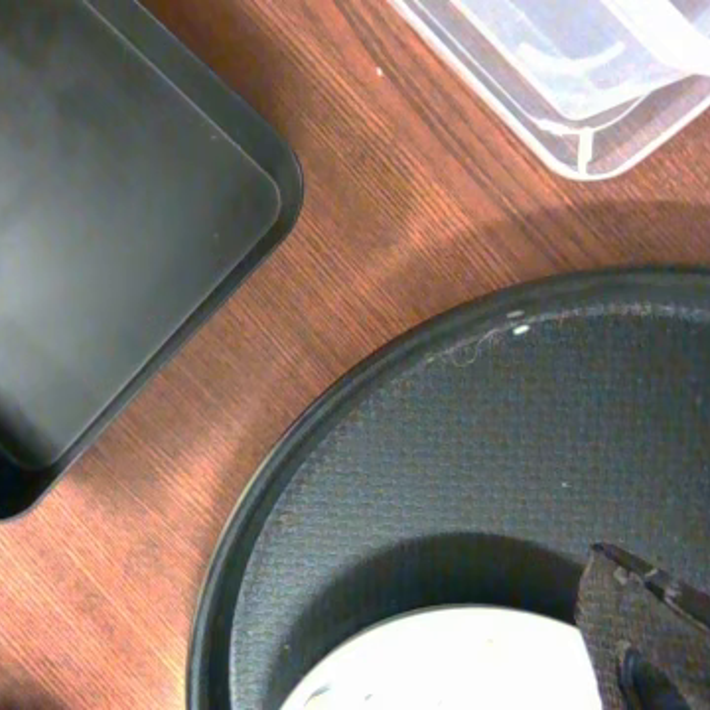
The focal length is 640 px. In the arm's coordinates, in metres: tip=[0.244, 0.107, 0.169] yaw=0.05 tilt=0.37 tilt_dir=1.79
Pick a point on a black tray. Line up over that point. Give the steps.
Black tray: pixel (24, 190)
Where the gripper would land: (300, 399)
Error right in the image ≈ -0.118 m
Error up in the image ≈ 0.088 m
Image right, in the arm's axes = (cos(yaw), sin(yaw)) = (cos(0.05), sin(0.05)) = (0.999, 0.050)
Image up, in the arm's axes = (-sin(yaw), cos(yaw)) = (-0.050, 0.999)
Move = error right × image right + error up × image up = -0.118 × (0.999, 0.050) + 0.088 × (-0.050, 0.999) = (-0.122, 0.082) m
Goal = tip + move = (0.244, 0.107) + (-0.122, 0.082) = (0.122, 0.189) m
Length of the move = √((-0.122)² + 0.082²) = 0.147 m
Already lined up (within 0.02 m)? 0.147 ≥ 0.02, so no
